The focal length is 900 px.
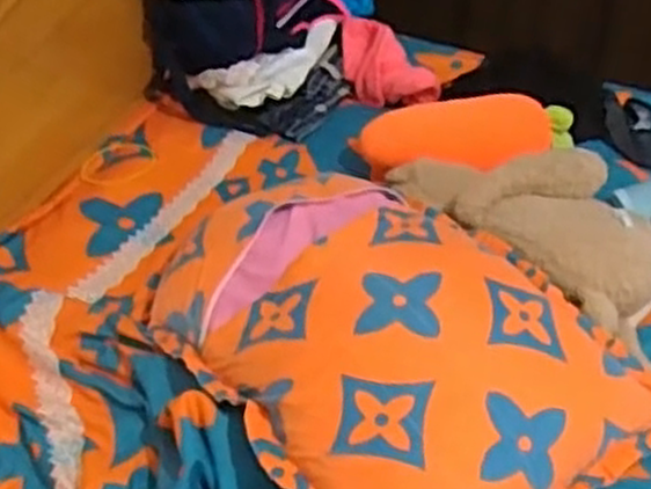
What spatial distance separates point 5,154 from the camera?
1.459 m

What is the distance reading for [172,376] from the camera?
1.152 metres

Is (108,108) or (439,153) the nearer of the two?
(439,153)

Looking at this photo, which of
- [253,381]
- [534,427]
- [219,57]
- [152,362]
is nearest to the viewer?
[534,427]

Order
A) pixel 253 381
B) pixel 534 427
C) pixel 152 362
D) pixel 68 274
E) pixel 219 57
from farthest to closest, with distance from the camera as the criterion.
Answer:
1. pixel 219 57
2. pixel 68 274
3. pixel 152 362
4. pixel 253 381
5. pixel 534 427

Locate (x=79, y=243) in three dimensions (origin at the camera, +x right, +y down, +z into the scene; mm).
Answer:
(-384, 0, 1431)

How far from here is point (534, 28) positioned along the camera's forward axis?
8.799 feet

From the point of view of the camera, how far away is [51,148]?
1.568 m

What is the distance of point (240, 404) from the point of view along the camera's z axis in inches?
40.55

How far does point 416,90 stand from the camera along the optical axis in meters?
1.688

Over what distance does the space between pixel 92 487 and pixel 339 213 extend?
469mm

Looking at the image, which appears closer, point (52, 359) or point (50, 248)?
point (52, 359)

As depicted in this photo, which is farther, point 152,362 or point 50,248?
point 50,248

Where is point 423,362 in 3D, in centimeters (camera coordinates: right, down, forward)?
(10.4, 12.5, 94.5)

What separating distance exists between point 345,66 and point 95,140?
487mm

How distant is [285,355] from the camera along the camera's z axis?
1032 mm

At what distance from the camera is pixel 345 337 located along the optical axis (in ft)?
3.273

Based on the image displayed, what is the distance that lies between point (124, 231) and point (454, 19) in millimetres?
1614

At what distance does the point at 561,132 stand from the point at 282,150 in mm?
487

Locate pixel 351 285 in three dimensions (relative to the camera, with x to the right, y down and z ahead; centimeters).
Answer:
(3.1, 4.8, 104.1)

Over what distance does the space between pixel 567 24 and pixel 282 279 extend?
1.827m

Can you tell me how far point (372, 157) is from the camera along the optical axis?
149.6 centimetres

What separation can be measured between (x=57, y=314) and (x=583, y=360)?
2.373 ft
